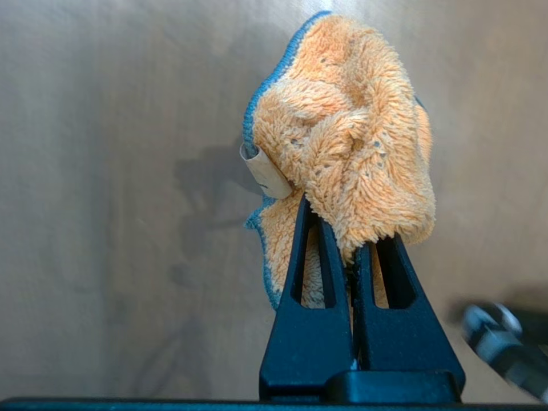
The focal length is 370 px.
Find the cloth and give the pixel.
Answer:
[344,143]

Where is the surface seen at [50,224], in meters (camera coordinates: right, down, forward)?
(-0.185, 0.016, 0.324)

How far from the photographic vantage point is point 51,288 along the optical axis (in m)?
0.34

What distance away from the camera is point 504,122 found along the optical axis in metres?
0.29

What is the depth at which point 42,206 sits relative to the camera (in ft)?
1.05

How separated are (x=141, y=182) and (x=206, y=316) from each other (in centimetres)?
13.7

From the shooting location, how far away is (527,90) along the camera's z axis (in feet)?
0.93

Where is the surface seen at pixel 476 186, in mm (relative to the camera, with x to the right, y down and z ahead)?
(180, -17, 310)

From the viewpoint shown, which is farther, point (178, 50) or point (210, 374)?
point (210, 374)

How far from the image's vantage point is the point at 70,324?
1.163ft

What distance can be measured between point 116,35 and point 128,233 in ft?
0.51

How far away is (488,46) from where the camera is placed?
273mm

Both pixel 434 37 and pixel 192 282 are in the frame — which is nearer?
pixel 434 37

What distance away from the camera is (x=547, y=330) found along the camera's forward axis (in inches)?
12.24

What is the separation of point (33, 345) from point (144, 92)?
0.26 m

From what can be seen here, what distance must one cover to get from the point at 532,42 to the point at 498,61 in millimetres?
32

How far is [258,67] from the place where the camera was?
28.3 centimetres
